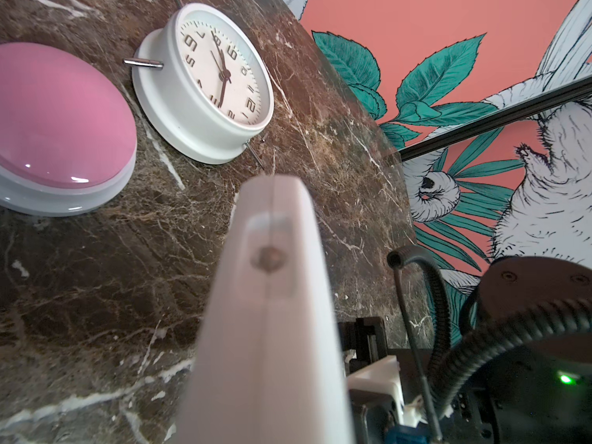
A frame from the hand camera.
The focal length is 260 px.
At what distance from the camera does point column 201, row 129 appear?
~0.19 metres

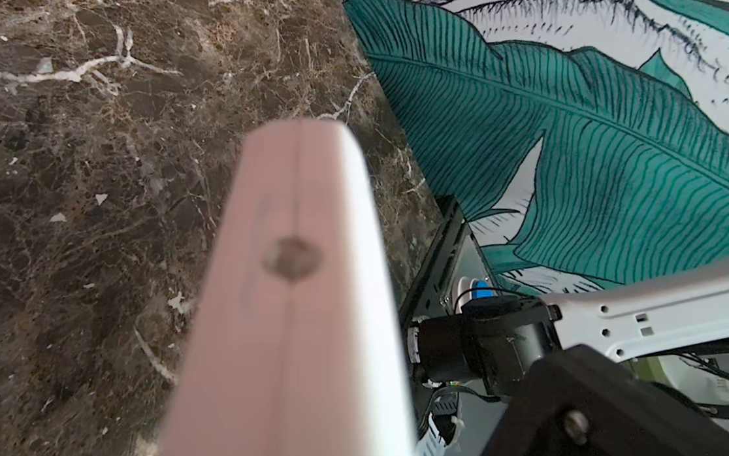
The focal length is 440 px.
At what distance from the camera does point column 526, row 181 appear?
~0.71 metres

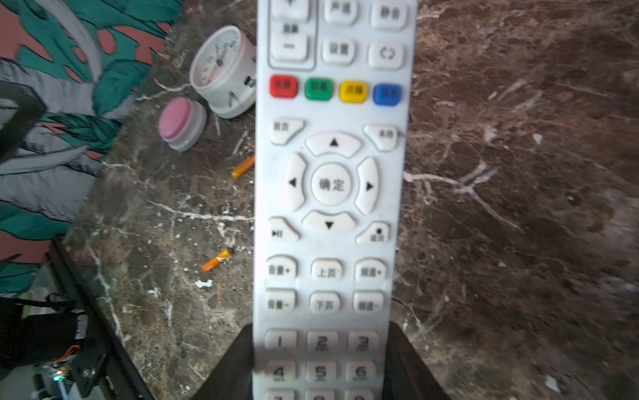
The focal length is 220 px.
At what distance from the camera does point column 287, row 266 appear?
~0.07 metres

